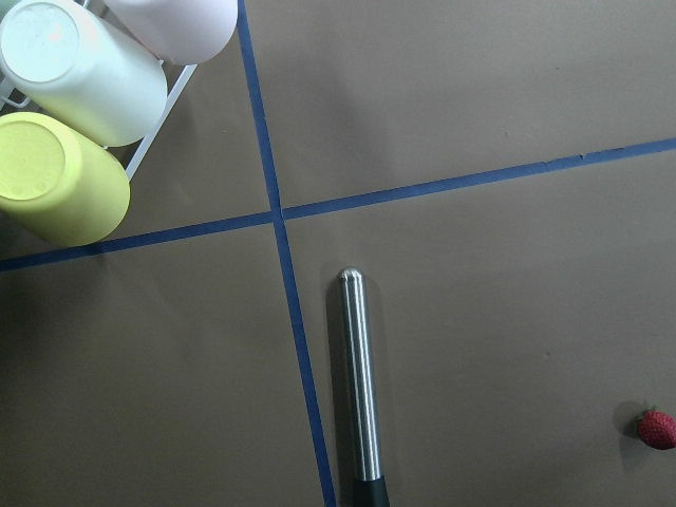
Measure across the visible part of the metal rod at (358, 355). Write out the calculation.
True size ≈ 17.3 cm
Edge pixels: (351, 268), (370, 479)
Apparent size = √((370 - 351)² + (479 - 268)²) = 212 px
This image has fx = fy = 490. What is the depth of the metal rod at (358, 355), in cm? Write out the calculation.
Depth = focal length × true size / apparent size = 490 × 17.3 / 212 = 40.0 cm
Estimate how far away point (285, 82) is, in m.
0.418
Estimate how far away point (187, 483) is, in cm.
41.9
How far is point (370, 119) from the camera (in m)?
0.418
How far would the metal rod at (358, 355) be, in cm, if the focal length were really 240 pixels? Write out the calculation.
Depth = focal length × true size / apparent size = 240 × 17.3 / 212 = 19.6 cm
